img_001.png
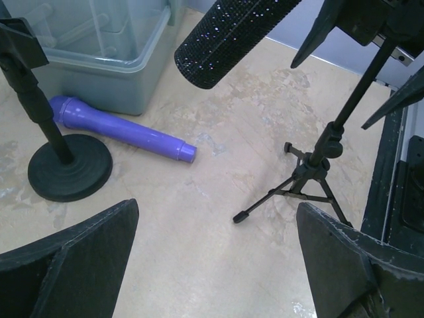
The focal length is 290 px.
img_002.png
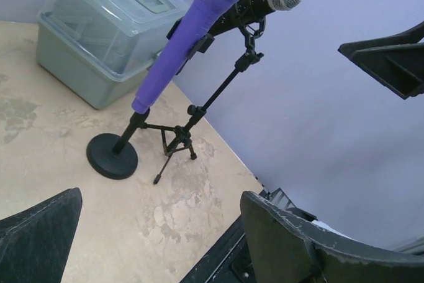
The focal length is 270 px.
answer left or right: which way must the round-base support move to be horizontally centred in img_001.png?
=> right
